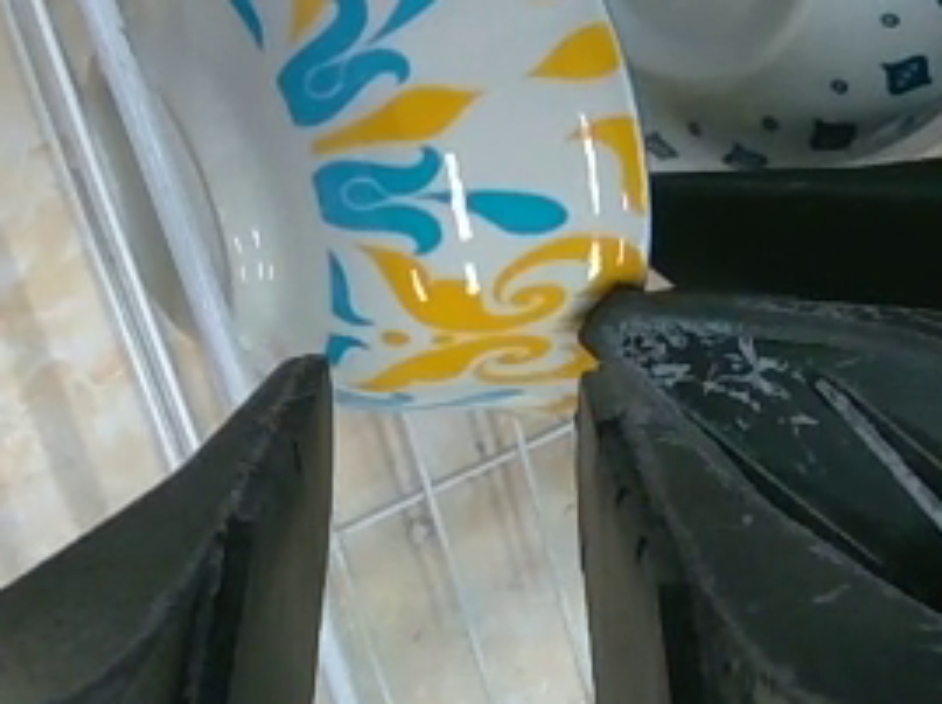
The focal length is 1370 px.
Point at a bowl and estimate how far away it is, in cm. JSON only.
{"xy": [365, 5], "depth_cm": 19.9}
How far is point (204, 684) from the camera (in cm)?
7.7
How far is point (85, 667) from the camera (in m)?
0.07
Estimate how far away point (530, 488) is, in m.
0.40
